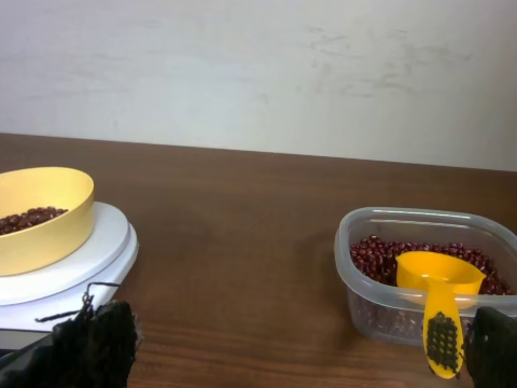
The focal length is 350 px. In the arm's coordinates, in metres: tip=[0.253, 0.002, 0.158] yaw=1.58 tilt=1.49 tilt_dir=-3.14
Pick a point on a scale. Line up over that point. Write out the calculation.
Scale: at (8, 301)
Going straight down, the gripper lands: below the picture
Error right in the picture ≈ -0.225 m
Error up in the picture ≈ 0.128 m
Picture right, in the arm's axes = (cos(yaw), sin(yaw)) = (cos(1.58), sin(1.58)) = (-0.009, 1.000)
Picture up, in the arm's axes = (-sin(yaw), cos(yaw)) = (-1.000, -0.009)
Move = error right · picture right + error up · picture up = -0.225 · (-0.009, 1.000) + 0.128 · (-1.000, -0.009) = (-0.126, -0.226) m
New position = tip + move = (0.253, 0.002) + (-0.126, -0.226) = (0.127, -0.224) m
Length of the move = √((-0.126)² + (-0.226)²) = 0.259 m
Lined up to begin with (within 0.02 m)? 0.259 ≥ 0.02, so no
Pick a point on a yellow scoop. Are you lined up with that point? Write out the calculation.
Yellow scoop: at (450, 274)
Going straight down, the gripper lands: below the picture
Error right in the picture ≈ 0.128 m
Error up in the picture ≈ 0.160 m
Picture right, in the arm's axes = (cos(yaw), sin(yaw)) = (cos(1.58), sin(1.58)) = (-0.009, 1.000)
Picture up, in the arm's axes = (-sin(yaw), cos(yaw)) = (-1.000, -0.009)
Move = error right · picture right + error up · picture up = 0.128 · (-0.009, 1.000) + 0.160 · (-1.000, -0.009) = (-0.161, 0.127) m
New position = tip + move = (0.253, 0.002) + (-0.161, 0.127) = (0.092, 0.129) m
Length of the move = √((-0.161)² + 0.127²) = 0.205 m
Lined up (within 0.02 m)? 0.205 ≥ 0.02, so no
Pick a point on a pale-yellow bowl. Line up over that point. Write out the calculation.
Pale-yellow bowl: at (0, 195)
Going straight down, the gripper lands: below the picture
Error right in the picture ≈ -0.285 m
Error up in the picture ≈ 0.219 m
Picture right, in the arm's axes = (cos(yaw), sin(yaw)) = (cos(1.58), sin(1.58)) = (-0.009, 1.000)
Picture up, in the arm's axes = (-sin(yaw), cos(yaw)) = (-1.000, -0.009)
Move = error right · picture right + error up · picture up = -0.285 · (-0.009, 1.000) + 0.219 · (-1.000, -0.009) = (-0.216, -0.287) m
New position = tip + move = (0.253, 0.002) + (-0.216, -0.287) = (0.037, -0.285) m
Length of the move = √((-0.216)² + (-0.287)²) = 0.359 m
Lined up to begin with (within 0.02 m)? 0.359 ≥ 0.02, so no
